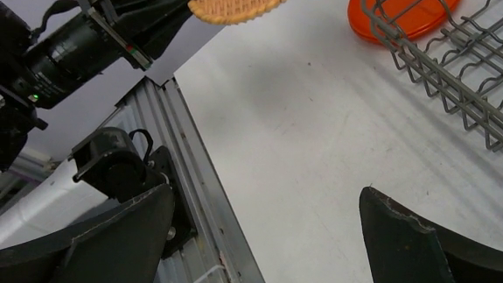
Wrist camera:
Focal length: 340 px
fingertip-to-dish rack seen at <491, 66> lateral offset	Right by 0.23 metres
fingertip-to-orange plate seen at <426, 15> lateral offset	Right by 0.19 metres
forward reach from fingertips to the dish rack seen at <491, 66>	0.23 metres
